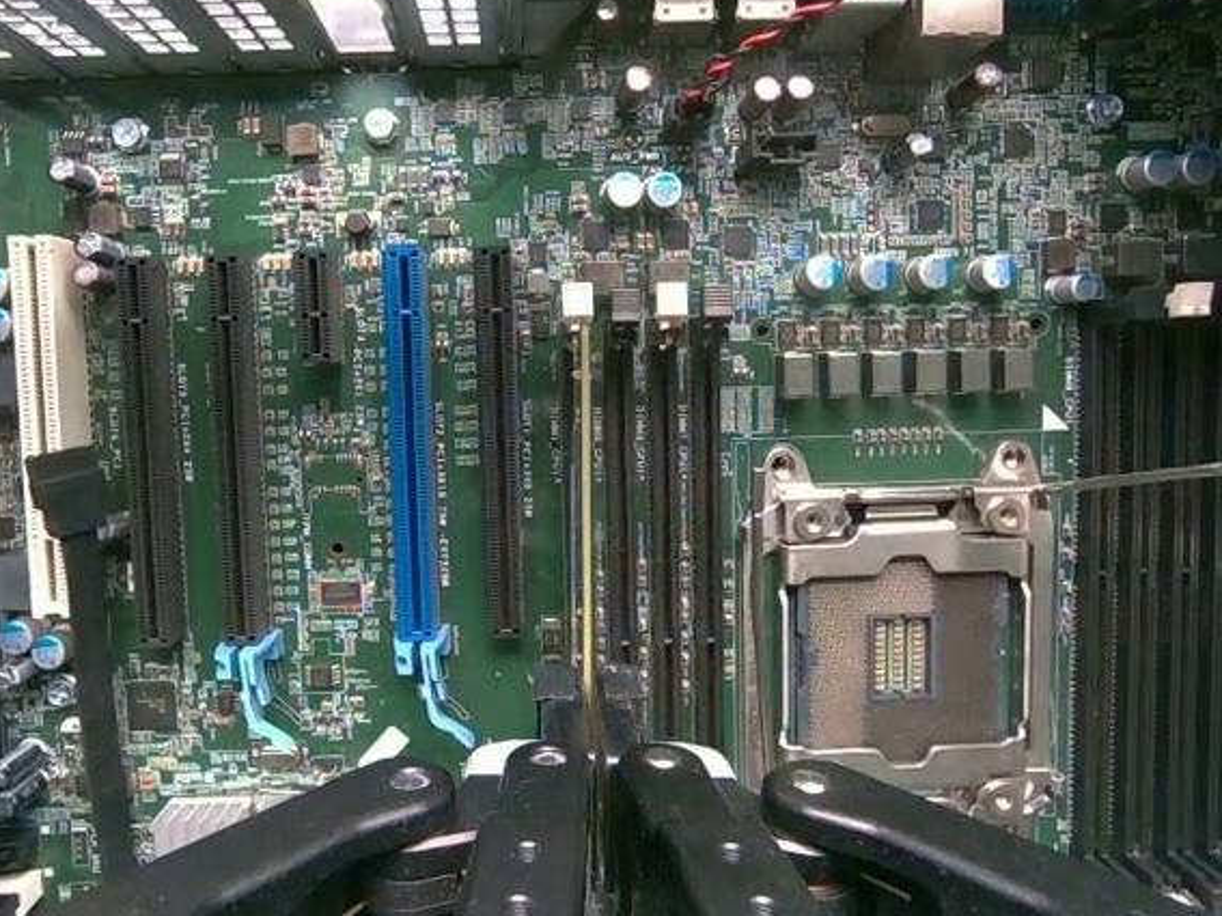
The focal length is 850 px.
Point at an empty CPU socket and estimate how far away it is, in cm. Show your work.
Location: (901, 649)
Endpoints: (764, 622), (1053, 618)
Apparent size = √((1053 − 764)² + (622 − 618)²) = 289 px
True size ≈ 7.0 cm
Distance from the camera = focal length × true size / apparent size = 850 × 7.0 / 289 = 20.6 cm
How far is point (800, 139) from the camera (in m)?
0.187
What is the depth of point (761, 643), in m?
0.203
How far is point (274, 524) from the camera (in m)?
0.202
